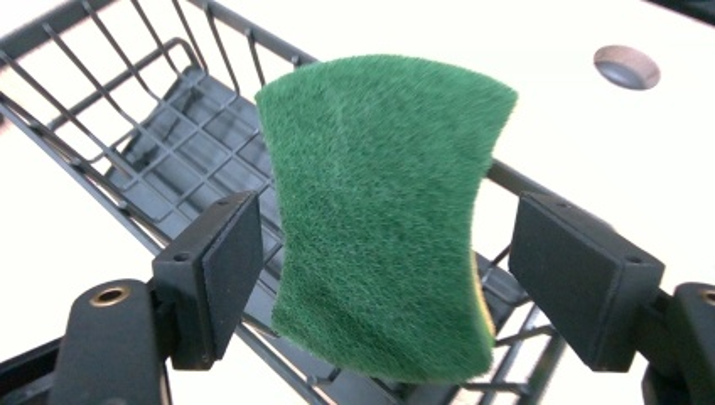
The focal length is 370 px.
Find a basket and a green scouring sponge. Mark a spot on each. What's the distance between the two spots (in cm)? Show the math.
Basket: at (147, 129), depth ≈ 21.4 cm
Green scouring sponge: at (383, 122), depth ≈ 10.3 cm
Difference in the image plane ≈ 13.2 cm
Depth difference = 21.4 - 10.3 = 11.1 cm
Straight-line distance = √(difference in the image plane² + depth difference²) = √(13.2² + 11.1²) = 17.2 cm
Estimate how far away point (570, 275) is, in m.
0.08
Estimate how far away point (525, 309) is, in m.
0.20
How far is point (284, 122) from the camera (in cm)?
11.2
